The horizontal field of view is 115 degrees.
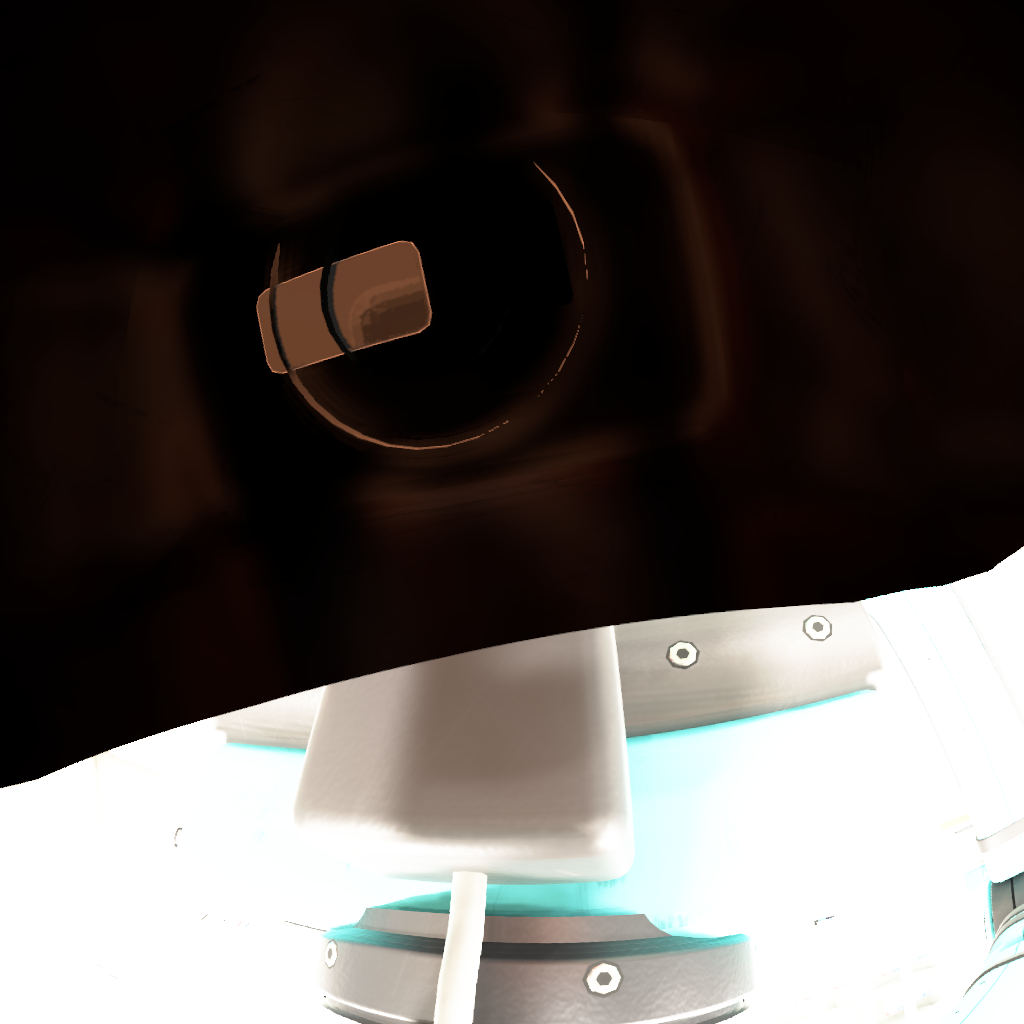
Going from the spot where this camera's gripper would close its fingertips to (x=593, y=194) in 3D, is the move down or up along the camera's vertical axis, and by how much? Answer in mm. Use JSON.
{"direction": "up", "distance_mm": 18}

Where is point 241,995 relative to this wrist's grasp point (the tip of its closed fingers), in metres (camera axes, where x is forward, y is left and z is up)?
(1.227, 1.295, -2.320)

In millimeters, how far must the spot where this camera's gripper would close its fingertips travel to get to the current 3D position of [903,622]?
405

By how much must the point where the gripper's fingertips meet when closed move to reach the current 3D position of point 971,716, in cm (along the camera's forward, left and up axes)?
(11.6, -37.1, -18.8)

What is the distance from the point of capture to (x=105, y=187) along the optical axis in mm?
30

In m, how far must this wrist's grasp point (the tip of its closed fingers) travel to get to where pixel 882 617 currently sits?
0.411

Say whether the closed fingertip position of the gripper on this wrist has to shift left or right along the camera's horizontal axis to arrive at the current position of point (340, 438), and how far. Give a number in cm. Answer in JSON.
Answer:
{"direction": "left", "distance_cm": 3.1}

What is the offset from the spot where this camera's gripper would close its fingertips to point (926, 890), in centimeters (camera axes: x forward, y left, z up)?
(203.1, -317.7, -292.8)

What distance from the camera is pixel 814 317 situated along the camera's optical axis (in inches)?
1.14

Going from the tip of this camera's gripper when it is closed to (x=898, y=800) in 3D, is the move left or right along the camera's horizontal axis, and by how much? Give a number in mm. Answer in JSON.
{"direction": "right", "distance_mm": 37}

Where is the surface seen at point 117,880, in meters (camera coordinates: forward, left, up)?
(0.457, 0.595, -0.556)

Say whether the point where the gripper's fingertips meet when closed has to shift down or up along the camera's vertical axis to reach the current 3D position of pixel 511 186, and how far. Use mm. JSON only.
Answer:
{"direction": "up", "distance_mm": 19}

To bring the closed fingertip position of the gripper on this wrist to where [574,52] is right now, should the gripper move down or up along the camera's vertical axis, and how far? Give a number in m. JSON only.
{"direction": "up", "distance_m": 0.020}

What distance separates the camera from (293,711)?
2.91 inches

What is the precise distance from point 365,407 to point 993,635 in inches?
134.67

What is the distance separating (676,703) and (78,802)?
0.847 metres

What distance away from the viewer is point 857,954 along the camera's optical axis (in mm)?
1876

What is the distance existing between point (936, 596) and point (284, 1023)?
2.916m

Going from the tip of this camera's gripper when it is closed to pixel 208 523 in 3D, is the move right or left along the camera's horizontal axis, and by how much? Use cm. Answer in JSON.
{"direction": "left", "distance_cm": 4.7}

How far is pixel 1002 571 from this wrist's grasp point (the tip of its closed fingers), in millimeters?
2710
